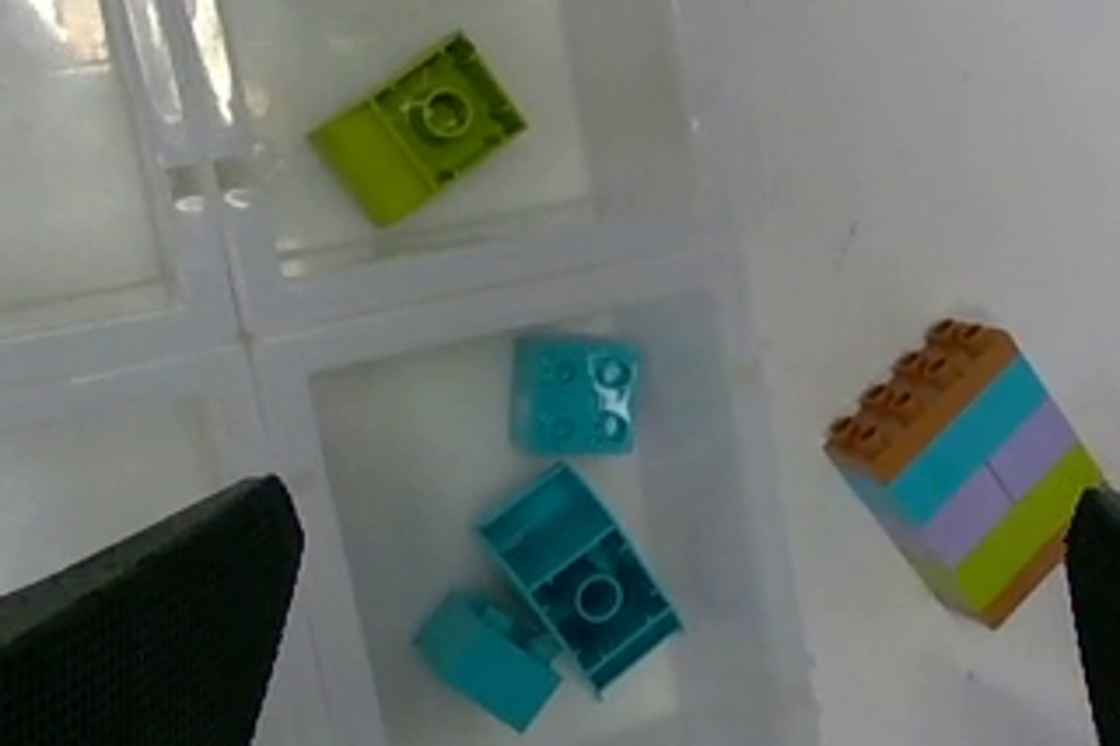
Query: If y counts upward from the bottom of the image, does min(y of the orange brick at [932, 383], y of the small teal brick at [491, 656]) equal the y of the orange brick at [932, 383]?
Result: no
Query: Reading the image line by line, starting at the top like a page of text, which of the orange brick at [932, 383] or the small teal brick at [491, 656] comes earlier?
Result: the orange brick
Query: If sunlight bounced off a mirror at the small teal brick at [491, 656] and landed on the orange brick at [932, 383], which way in the frame would the reflected light travel, right or left?
Result: right
Query: Which direction, right or left, in the image should the orange brick at [932, 383] be carried to place it onto the small teal brick at [491, 656]?
Result: left
